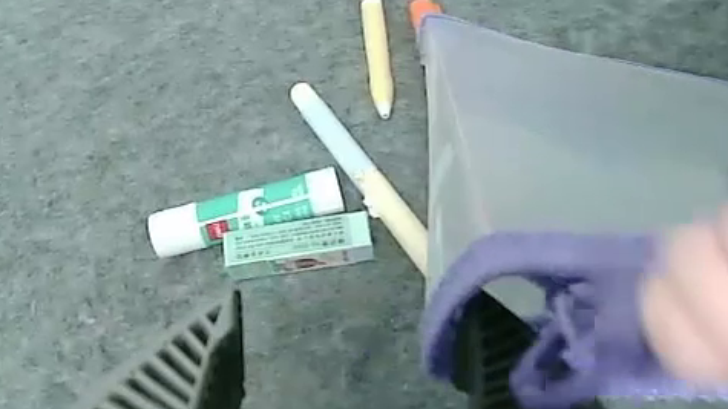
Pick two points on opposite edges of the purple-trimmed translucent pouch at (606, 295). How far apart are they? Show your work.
True size ≈ 2.2 cm
Endpoints: (606, 236), (606, 395)
Size in the image = 395 - 236 = 159 px
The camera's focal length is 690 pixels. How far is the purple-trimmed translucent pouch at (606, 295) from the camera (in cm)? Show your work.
Depth = focal length * true size / size in the image = 690 * 2.2 / 159 = 9.5 cm
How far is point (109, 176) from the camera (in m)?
0.33
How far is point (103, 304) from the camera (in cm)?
29.7
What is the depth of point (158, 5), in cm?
39.4
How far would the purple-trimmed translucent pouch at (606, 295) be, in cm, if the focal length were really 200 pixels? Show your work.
Depth = focal length * true size / size in the image = 200 * 2.2 / 159 = 2.8 cm
